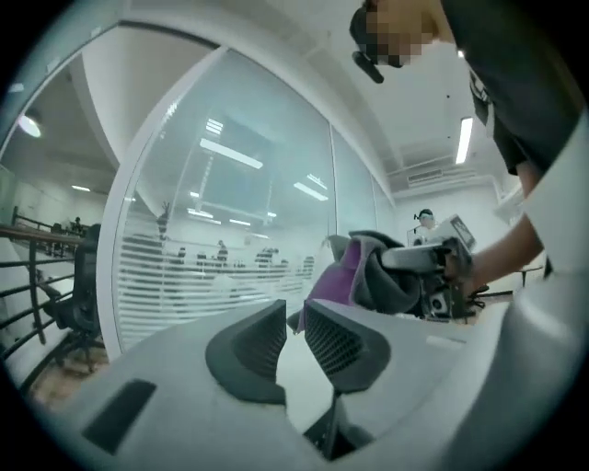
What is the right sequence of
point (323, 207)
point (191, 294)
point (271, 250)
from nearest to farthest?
point (191, 294) < point (271, 250) < point (323, 207)

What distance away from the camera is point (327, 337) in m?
0.079

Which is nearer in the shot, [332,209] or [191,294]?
[191,294]

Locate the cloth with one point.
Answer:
(355,272)

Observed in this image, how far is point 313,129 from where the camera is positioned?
3.039ft

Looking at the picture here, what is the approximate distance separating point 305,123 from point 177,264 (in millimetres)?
1128

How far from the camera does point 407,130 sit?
5.637 feet

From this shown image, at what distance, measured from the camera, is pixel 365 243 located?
150 mm

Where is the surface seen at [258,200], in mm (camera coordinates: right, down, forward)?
(-162, -146, 585)

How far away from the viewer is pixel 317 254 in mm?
616

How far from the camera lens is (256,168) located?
587 millimetres

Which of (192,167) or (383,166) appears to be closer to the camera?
(192,167)

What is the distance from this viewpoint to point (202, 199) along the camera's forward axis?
1.418 ft

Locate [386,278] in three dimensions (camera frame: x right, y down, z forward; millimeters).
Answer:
(102, 50, 135)

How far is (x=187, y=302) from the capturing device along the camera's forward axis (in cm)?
35.4

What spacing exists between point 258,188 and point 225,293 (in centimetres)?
45.0

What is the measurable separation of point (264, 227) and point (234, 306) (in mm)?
341

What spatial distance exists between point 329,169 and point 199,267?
1029mm
